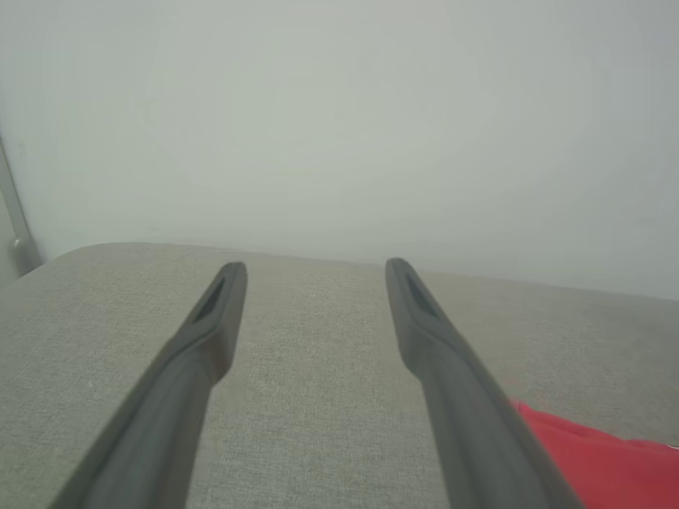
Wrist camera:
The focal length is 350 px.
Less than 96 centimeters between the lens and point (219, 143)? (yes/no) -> yes
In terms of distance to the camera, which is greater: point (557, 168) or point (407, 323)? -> point (557, 168)
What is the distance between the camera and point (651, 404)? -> approx. 30.3 centimeters
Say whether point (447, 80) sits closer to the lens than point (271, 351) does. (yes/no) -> no
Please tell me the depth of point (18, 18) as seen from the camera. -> approx. 53.3 centimeters
